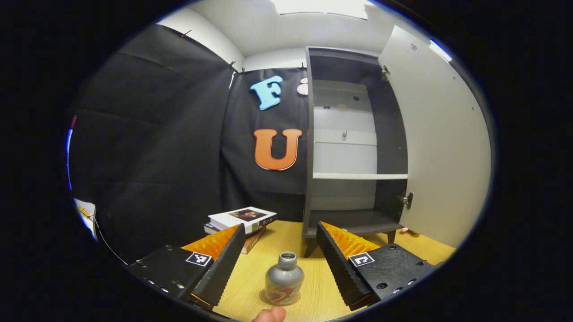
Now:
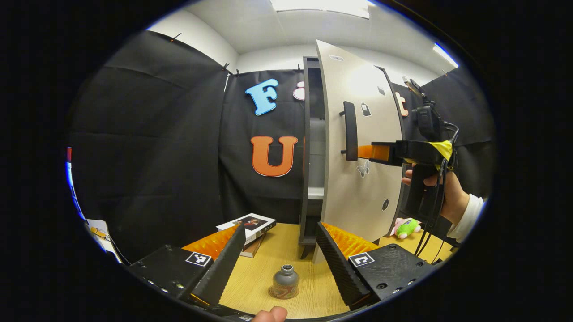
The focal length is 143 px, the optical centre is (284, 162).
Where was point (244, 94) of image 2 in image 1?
[249, 89]
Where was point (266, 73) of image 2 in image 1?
[270, 70]
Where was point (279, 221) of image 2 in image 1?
[280, 217]
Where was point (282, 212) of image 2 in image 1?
[283, 208]
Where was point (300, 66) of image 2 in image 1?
[303, 64]
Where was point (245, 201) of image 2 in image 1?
[244, 195]
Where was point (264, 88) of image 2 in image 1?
[268, 84]
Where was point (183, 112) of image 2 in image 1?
[188, 102]
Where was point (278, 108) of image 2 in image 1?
[282, 102]
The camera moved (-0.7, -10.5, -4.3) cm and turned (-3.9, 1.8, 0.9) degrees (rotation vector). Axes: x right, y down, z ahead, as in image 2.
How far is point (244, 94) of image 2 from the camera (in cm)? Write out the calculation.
Match in image 1: (249, 89)
Lens distortion: too large to triangulate
Depth ≈ 93.5 cm
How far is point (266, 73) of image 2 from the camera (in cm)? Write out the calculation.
Match in image 1: (270, 70)
Lens distortion: too large to triangulate
Depth ≈ 95.9 cm
